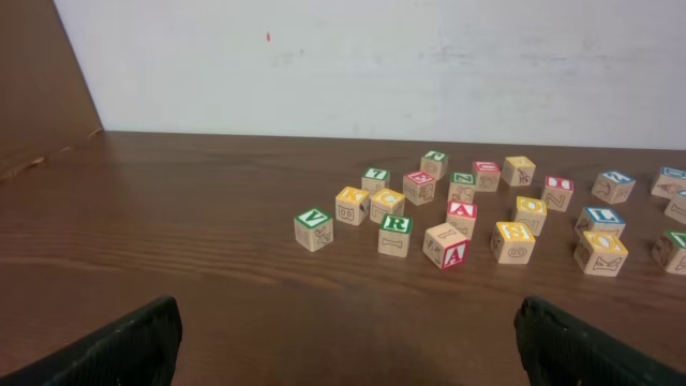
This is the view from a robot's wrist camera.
- Suppose the block at (313, 221) is dragged straight away from the cube at (601, 252). Which way does it move in the camera's view, left or right?
- Left.
- Measuring horizontal pixel position from the image's left edge, is the block at (313, 221) farther from that edge than the cube at (601, 252)?
- No.
